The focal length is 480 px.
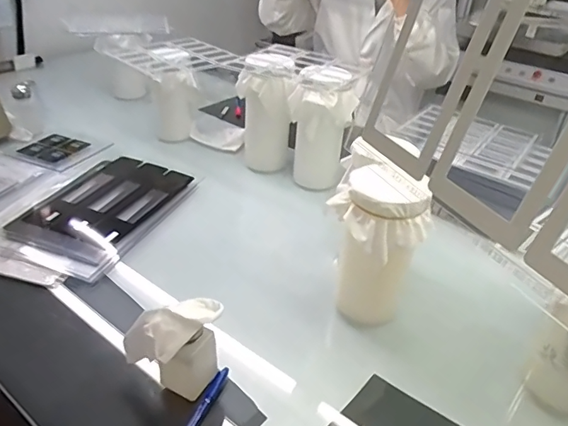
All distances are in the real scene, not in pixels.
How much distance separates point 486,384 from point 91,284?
0.666 metres

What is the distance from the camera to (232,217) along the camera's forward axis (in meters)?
1.071

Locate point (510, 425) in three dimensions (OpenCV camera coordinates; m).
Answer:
(0.338, 0.316, 0.710)

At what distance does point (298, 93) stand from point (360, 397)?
613 mm

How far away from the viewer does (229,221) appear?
3.492 ft

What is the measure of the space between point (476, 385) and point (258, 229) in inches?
22.38

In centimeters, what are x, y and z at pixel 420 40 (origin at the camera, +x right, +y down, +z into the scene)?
(35.0, -44.5, 122.7)

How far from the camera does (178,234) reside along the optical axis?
97.8 cm

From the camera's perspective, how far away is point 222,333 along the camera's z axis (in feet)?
4.170

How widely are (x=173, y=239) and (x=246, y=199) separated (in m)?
0.203

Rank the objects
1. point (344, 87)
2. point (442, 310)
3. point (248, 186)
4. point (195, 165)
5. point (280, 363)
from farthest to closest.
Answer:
point (280, 363) > point (195, 165) > point (248, 186) > point (344, 87) > point (442, 310)

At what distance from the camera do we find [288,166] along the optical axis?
3.742 ft

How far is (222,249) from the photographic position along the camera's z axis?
42.43 inches

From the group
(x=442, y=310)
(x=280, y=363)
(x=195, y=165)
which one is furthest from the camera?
(x=280, y=363)

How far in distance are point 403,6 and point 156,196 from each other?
0.843m

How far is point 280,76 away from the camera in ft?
3.255

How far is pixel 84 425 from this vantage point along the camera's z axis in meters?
0.592

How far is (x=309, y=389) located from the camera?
1430 mm

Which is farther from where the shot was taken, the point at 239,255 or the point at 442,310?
the point at 239,255

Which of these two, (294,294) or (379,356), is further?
(294,294)

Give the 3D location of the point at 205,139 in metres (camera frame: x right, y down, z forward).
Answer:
(-0.201, -0.189, 1.227)

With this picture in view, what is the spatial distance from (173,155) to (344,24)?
664 mm
